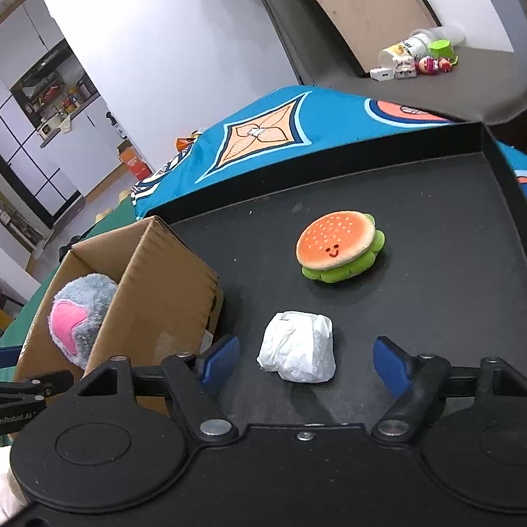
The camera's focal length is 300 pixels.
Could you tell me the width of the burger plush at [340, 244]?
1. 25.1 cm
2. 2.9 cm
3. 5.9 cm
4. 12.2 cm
3
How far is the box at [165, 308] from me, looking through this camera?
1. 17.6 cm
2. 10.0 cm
1
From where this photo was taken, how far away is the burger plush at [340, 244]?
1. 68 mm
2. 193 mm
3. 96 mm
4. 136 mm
2
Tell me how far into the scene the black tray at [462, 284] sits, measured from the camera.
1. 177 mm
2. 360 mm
1
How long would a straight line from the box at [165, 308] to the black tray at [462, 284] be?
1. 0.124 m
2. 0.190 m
2
